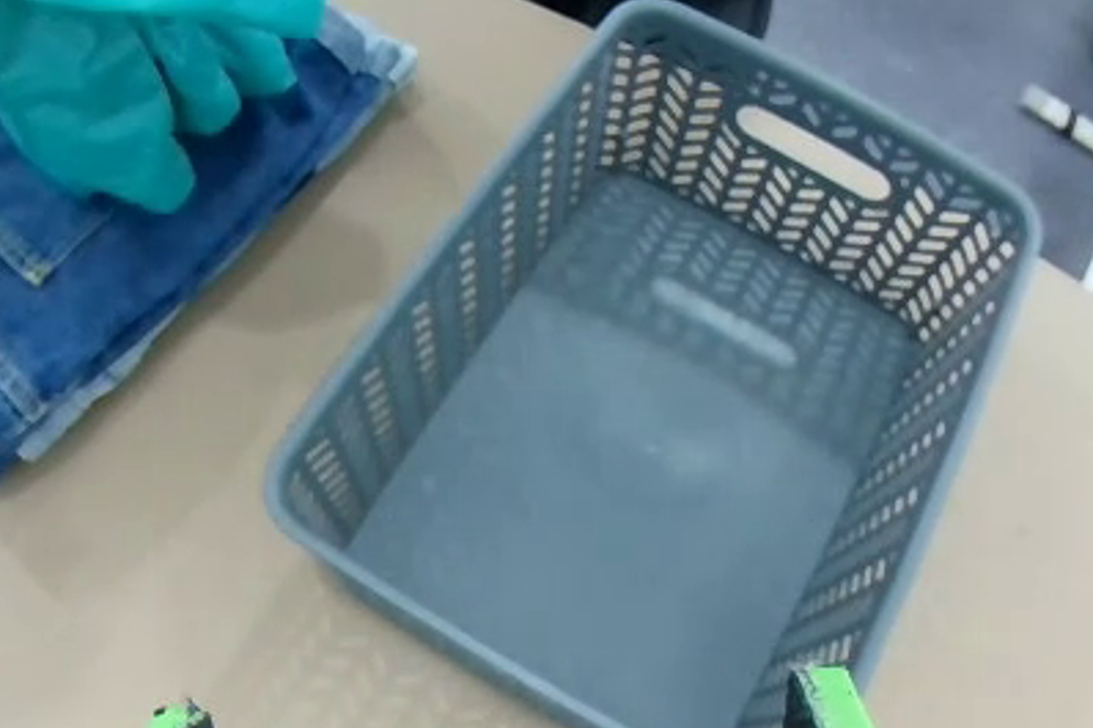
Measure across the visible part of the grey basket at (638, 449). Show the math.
Actual span ≈ 22.2 cm
Opposite edges: (435, 248), (930, 532)
Span in the image = √((930 - 435)² + (532 - 248)²) = 571 px
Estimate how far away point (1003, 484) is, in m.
0.509
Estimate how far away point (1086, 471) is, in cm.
51.6
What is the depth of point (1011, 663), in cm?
47.4
